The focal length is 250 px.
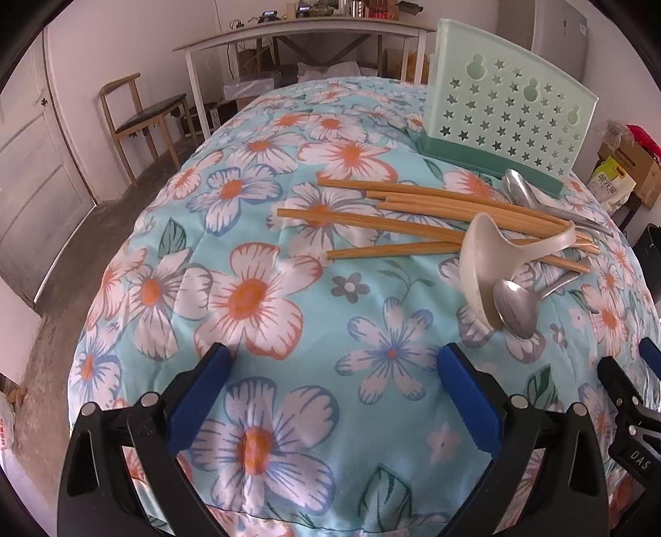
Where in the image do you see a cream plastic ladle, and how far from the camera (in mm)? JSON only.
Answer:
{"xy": [488, 264], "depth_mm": 113}

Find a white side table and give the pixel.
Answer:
[306,27]

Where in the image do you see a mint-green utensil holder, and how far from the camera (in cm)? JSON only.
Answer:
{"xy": [509, 111], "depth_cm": 14.9}

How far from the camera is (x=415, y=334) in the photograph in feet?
0.35

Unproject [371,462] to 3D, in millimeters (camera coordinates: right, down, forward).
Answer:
(15, 69, 76)

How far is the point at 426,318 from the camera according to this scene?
111 mm

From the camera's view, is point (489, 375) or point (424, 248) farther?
point (424, 248)

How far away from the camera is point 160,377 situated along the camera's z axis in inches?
3.66

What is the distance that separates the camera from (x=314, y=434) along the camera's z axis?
8.4 cm

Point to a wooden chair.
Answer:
(140, 115)

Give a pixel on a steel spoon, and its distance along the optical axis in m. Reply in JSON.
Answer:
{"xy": [516, 306], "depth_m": 0.105}

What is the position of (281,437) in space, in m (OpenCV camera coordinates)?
(-0.019, 0.061, 0.083)

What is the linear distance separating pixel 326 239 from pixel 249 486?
127 millimetres

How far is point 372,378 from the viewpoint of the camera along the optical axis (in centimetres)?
9.6

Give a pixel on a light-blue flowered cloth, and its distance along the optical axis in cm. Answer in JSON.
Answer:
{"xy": [256, 297], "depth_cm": 11.8}

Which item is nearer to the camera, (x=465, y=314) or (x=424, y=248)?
(x=465, y=314)

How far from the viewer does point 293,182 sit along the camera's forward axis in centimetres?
16.6

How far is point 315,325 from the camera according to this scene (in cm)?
10.9

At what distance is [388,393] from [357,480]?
0.124 ft

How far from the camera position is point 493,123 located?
0.17 m

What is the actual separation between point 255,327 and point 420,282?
82 millimetres

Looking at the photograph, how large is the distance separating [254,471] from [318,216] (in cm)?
13.4

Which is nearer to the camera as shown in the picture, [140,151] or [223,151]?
[223,151]
